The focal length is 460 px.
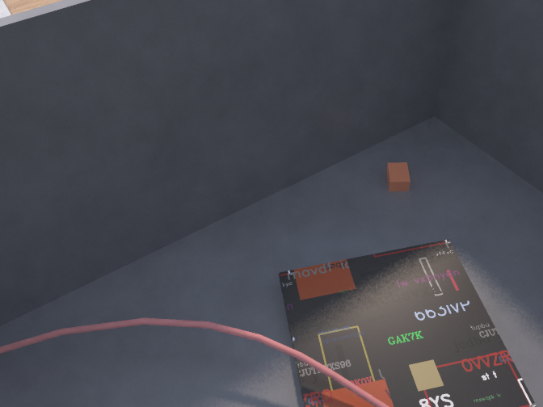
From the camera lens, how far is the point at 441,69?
0.457 meters

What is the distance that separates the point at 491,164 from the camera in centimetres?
44.3

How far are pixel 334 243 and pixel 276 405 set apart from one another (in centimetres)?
14.4

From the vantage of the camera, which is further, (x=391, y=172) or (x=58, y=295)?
(x=391, y=172)

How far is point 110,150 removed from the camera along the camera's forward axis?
0.332m

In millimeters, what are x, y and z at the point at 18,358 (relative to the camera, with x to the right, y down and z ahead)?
(-193, 118, 362)

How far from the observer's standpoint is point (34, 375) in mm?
351

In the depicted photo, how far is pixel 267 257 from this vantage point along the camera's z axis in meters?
0.399

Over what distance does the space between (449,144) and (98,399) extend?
0.391 metres

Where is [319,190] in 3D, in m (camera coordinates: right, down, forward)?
(0.047, -0.012, 0.445)

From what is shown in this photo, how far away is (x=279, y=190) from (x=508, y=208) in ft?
0.698

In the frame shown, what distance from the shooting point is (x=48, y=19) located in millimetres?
262

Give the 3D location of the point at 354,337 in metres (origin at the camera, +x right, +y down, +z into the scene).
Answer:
(0.060, 0.096, 0.327)

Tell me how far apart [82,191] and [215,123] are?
11.0cm

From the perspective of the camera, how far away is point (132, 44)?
292mm

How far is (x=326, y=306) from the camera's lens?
0.346 m

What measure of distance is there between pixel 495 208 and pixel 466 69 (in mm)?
136

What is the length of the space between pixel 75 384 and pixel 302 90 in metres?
0.286

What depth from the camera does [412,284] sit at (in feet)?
1.148
